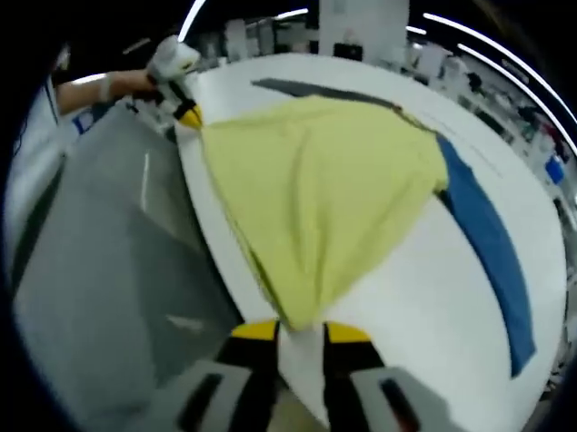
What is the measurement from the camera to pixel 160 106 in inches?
9.51

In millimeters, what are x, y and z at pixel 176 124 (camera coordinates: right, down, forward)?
(-285, -238, 385)

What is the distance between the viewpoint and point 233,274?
0.495 feet

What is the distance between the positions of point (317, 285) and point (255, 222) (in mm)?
82

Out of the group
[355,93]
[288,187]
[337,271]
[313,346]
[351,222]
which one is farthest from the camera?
[355,93]

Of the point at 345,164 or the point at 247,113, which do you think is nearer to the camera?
the point at 345,164

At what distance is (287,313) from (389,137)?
295 millimetres

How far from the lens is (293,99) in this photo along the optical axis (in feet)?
1.236

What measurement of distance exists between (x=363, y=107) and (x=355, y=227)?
12.55 inches

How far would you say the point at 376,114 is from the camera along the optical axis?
0.318 meters

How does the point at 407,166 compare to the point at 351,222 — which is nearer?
the point at 351,222

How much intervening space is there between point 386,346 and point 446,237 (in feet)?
0.444

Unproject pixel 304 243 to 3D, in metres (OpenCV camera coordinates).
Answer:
(0.014, 0.023, 0.159)

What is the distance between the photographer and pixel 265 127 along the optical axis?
293 mm

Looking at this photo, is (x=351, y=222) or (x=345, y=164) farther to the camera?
(x=345, y=164)

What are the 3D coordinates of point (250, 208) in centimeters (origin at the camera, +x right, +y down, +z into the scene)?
(-3.9, -0.8, 19.1)

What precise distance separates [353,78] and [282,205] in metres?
0.662

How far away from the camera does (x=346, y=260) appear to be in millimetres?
144

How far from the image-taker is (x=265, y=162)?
23.4 centimetres

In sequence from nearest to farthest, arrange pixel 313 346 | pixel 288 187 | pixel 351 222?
pixel 313 346
pixel 351 222
pixel 288 187

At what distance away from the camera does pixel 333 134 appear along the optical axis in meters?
0.263

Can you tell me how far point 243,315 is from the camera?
0.130m

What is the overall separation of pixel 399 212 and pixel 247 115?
323 mm
